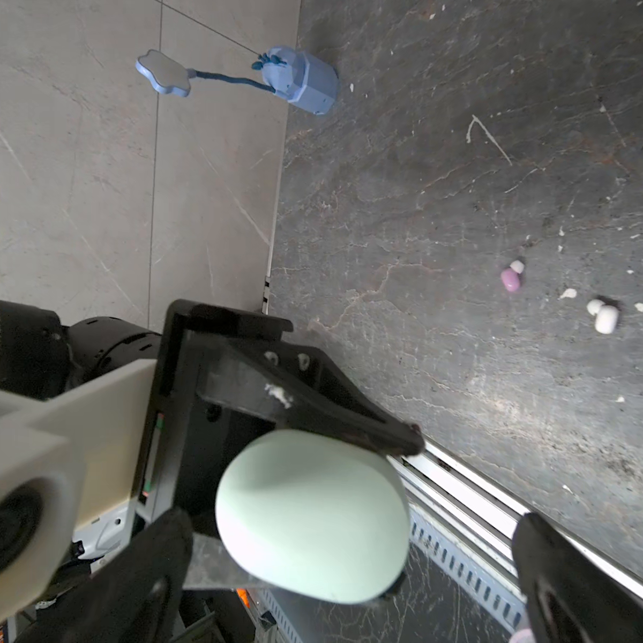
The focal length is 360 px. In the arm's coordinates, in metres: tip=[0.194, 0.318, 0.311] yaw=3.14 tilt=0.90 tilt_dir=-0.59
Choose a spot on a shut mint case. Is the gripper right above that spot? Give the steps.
Shut mint case: pixel (311, 512)
Going straight down, the gripper lands at: (378, 511)
Gap right in the image ≈ -0.015 m
Gap up in the image ≈ -0.001 m
Image right, in the arm's axes = (cos(yaw), sin(yaw)) = (cos(3.14), sin(3.14)) = (-1.000, 0.002)
Image up, in the arm's axes = (-sin(yaw), cos(yaw)) = (-0.002, -1.000)
Move = gap right · image right + gap up · image up = -0.015 · (-1.000, 0.002) + (-0.001) · (-0.002, -1.000) = (0.015, 0.001) m
Goal = tip + move = (0.194, 0.318) + (0.015, 0.001) = (0.209, 0.319) m
Distance to move = √(0.015² + 0.001²) = 0.015 m
Lined up (within 0.02 m)? 0.015 < 0.02, so yes
